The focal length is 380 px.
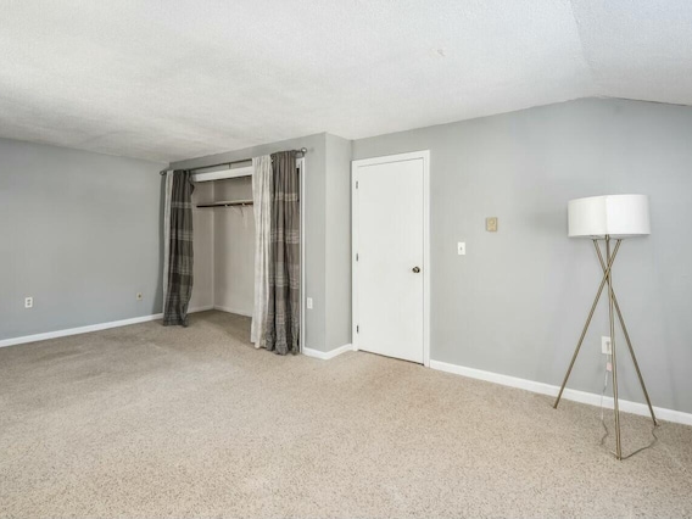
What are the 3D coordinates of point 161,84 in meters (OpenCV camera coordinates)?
(-1.29, -1.22, 2.66)

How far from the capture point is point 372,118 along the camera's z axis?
11.1 ft

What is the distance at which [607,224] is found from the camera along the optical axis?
91.1 inches

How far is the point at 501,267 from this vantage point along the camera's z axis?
3276 mm

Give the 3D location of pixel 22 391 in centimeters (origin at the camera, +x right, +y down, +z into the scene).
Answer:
(-258, 105, 302)

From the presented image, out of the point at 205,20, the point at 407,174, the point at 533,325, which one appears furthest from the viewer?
the point at 407,174

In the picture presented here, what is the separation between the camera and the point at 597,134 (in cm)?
283

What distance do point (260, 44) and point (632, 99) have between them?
2524mm

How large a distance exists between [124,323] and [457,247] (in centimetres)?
452

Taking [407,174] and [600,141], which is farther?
[407,174]

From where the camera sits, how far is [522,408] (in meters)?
2.81

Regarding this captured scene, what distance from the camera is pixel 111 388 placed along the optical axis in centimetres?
312

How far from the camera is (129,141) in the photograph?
4.32 metres

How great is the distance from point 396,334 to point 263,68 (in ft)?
8.74

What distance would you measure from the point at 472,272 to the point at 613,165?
1.29 metres

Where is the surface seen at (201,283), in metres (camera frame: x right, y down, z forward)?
(-2.36, 0.39, 6.24)

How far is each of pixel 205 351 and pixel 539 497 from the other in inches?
130

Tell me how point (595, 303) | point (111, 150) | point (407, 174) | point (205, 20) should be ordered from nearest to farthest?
point (205, 20) → point (595, 303) → point (407, 174) → point (111, 150)

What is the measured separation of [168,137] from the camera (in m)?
4.08

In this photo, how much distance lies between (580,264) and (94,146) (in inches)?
207

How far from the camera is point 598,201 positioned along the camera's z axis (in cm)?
236

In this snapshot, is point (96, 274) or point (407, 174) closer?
point (407, 174)

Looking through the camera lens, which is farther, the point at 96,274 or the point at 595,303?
the point at 96,274
